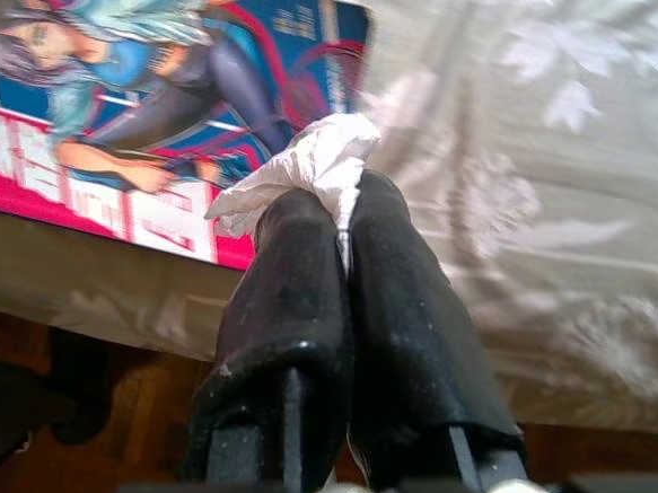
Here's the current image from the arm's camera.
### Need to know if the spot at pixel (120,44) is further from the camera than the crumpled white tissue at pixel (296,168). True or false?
true

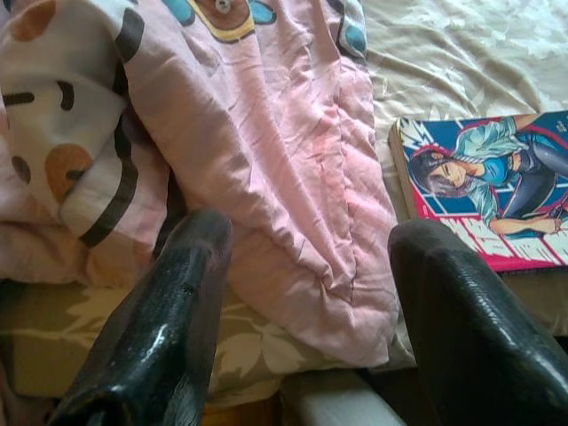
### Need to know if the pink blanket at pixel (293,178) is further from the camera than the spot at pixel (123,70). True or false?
true

